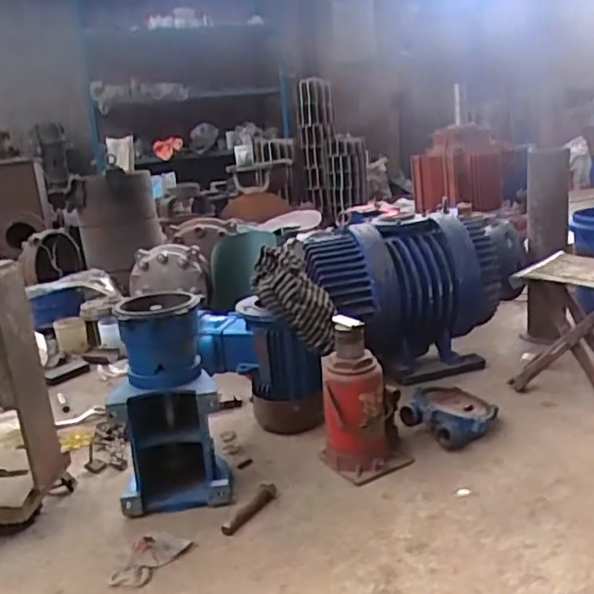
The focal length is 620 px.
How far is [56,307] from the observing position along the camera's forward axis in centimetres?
240.2

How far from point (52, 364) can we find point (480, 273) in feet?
4.748

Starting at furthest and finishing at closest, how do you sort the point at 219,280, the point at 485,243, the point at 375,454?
the point at 219,280 → the point at 485,243 → the point at 375,454

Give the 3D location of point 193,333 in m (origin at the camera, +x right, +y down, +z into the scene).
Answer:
(-0.205, 0.073, 1.236)

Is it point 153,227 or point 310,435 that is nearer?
point 310,435

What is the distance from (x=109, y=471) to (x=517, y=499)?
0.871 m

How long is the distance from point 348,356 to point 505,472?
1.281ft

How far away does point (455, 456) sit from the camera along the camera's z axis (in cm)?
131.4

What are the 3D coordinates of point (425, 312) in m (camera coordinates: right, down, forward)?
(0.354, 0.043, 1.711)

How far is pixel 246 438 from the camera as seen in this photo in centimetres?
151.9

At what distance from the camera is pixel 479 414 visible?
139.9 cm

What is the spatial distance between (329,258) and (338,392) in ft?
1.784

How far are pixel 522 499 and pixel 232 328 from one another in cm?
76.5

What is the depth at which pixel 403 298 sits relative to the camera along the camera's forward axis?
1685 millimetres

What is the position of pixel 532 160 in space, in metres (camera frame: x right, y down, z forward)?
(0.706, -0.411, 1.868)

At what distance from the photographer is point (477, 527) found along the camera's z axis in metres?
1.107

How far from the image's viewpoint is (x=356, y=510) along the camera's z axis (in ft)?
3.915

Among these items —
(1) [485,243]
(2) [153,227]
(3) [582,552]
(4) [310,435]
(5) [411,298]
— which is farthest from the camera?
(2) [153,227]

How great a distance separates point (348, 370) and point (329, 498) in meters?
0.257

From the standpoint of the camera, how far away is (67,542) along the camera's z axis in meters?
1.185

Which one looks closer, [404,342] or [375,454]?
[375,454]

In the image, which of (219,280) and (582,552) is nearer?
(582,552)

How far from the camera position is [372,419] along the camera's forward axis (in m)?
1.298
